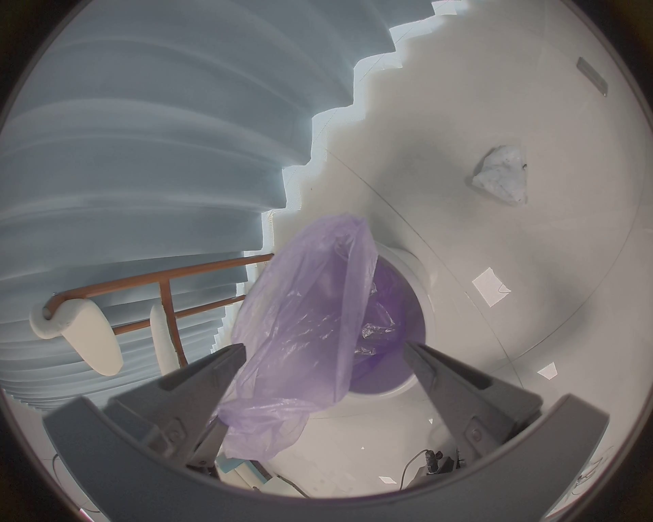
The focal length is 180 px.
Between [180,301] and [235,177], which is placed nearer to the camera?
[235,177]

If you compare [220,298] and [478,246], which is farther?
[220,298]

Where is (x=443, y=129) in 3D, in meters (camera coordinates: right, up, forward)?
(0.247, 0.276, 0.271)

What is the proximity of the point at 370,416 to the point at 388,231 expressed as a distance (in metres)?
0.579

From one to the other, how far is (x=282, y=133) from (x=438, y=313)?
551mm

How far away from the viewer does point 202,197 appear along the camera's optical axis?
34.5cm

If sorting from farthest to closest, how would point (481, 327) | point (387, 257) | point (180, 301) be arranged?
point (180, 301), point (481, 327), point (387, 257)

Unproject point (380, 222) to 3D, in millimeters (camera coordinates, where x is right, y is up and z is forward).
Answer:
(130, 91, 401)

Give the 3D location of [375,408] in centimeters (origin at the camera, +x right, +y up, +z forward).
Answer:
(15.6, -45.8, 43.6)

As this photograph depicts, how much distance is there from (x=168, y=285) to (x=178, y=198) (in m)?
0.228

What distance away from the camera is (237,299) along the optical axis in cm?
78.6

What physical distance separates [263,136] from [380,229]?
0.349 meters

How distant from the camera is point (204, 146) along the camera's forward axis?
31.8cm

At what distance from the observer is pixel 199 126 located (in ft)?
0.801

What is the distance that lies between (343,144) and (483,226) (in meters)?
0.387

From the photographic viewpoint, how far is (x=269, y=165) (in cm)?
47.0

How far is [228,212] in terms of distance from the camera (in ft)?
1.718

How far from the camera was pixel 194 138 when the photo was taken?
280mm

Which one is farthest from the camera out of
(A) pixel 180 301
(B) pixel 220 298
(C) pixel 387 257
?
(B) pixel 220 298

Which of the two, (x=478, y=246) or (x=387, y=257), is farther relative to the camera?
(x=478, y=246)

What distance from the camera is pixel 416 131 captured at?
1.002 ft

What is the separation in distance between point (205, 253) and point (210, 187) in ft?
0.700

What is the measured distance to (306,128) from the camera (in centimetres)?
40.9
